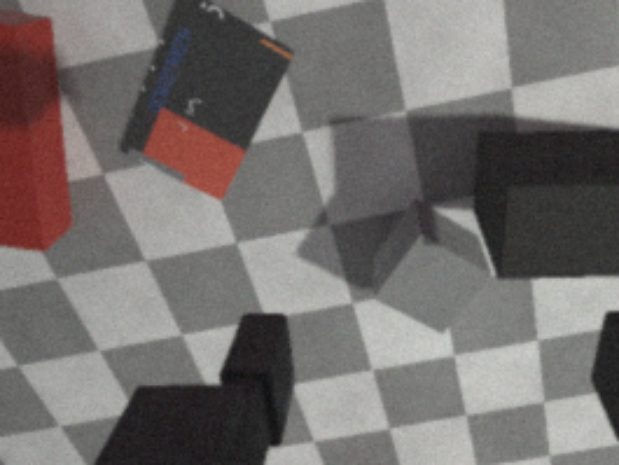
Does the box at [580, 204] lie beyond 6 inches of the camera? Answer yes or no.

Yes

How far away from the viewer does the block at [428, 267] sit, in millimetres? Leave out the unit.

256

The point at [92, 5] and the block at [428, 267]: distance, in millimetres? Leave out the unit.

188

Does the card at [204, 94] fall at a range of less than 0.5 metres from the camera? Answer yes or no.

Yes

